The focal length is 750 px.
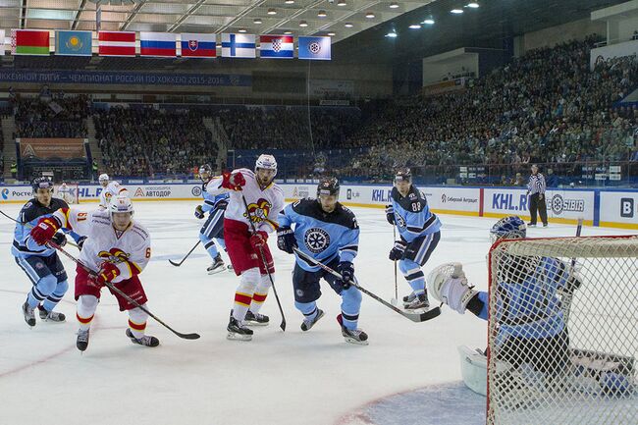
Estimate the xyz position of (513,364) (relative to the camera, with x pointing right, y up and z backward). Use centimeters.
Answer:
(75, -59, -291)

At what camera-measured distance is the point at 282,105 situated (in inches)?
1216

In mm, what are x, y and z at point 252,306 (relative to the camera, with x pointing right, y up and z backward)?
(-452, -642, -5137)

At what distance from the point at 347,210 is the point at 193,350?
49.8 inches

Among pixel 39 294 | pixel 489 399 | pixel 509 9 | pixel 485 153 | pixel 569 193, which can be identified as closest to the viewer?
pixel 489 399

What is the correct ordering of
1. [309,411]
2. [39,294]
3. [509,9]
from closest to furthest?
[309,411] → [39,294] → [509,9]

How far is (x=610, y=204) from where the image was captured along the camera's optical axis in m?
12.8

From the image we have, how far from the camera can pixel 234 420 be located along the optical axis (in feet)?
10.3

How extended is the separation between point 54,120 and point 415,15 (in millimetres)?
14728

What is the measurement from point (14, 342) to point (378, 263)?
456 centimetres

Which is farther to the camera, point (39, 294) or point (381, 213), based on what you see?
point (381, 213)

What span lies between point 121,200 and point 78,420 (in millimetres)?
1459

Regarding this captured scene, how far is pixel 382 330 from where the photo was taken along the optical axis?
4.98 m

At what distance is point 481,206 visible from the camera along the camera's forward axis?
622 inches

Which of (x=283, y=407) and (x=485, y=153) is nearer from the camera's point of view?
(x=283, y=407)

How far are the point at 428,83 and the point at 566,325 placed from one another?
90.2 ft

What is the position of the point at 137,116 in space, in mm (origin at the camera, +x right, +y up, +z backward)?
(-7138, 3791, -29703)

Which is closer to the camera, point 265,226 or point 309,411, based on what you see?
point 309,411

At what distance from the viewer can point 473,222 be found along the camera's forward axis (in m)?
14.2

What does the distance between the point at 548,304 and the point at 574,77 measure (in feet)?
64.5

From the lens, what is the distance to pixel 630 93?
1858 cm

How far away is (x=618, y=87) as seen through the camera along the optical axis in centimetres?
1886

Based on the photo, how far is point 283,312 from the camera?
5406mm
